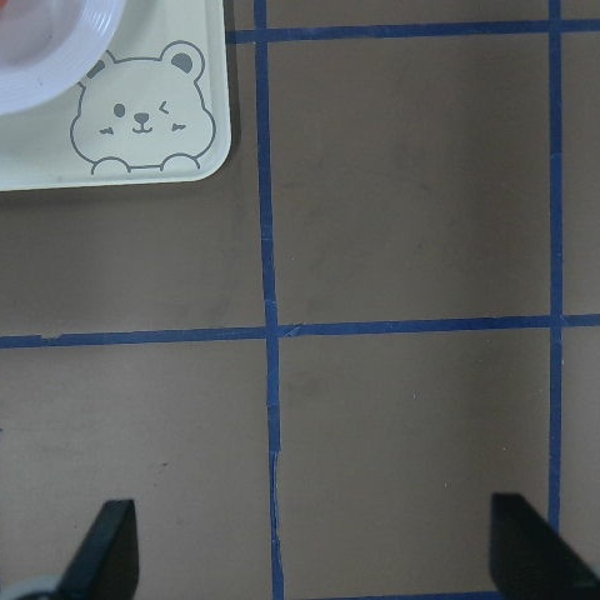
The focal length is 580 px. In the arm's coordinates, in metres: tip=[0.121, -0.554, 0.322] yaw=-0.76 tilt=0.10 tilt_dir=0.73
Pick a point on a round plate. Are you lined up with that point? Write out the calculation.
Round plate: pixel (6, 61)
Going straight down, the gripper lands at: (279, 363)
Error right in the picture ≈ -0.209 m
Error up in the picture ≈ 0.247 m
Picture right, in the arm's axes = (cos(yaw), sin(yaw)) = (cos(-0.76), sin(-0.76)) = (0.725, -0.689)
Picture up, in the arm's axes = (-sin(yaw), cos(yaw)) = (0.689, 0.725)
Move = error right * picture right + error up * picture up = -0.209 * (0.725, -0.689) + 0.247 * (0.689, 0.725) = (0.019, 0.323) m
New position = tip + move = (0.121, -0.554) + (0.019, 0.323) = (0.140, -0.231) m
Length of the move = sqrt(0.019^2 + 0.323^2) = 0.324 m
Lined up (within 0.02 m)? 0.324 >= 0.02, so no
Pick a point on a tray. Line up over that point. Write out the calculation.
Tray: pixel (145, 119)
Going straight down, the gripper lands at: (279, 363)
Error right in the picture ≈ -0.102 m
Error up in the picture ≈ 0.200 m
Picture right, in the arm's axes = (cos(yaw), sin(yaw)) = (cos(-0.76), sin(-0.76)) = (0.725, -0.689)
Picture up, in the arm's axes = (-sin(yaw), cos(yaw)) = (0.689, 0.725)
Move = error right * picture right + error up * picture up = -0.102 * (0.725, -0.689) + 0.200 * (0.689, 0.725) = (0.064, 0.215) m
New position = tip + move = (0.121, -0.554) + (0.064, 0.215) = (0.185, -0.339) m
Length of the move = sqrt(0.064^2 + 0.215^2) = 0.224 m
Already lined up (within 0.02 m)? 0.224 >= 0.02, so no
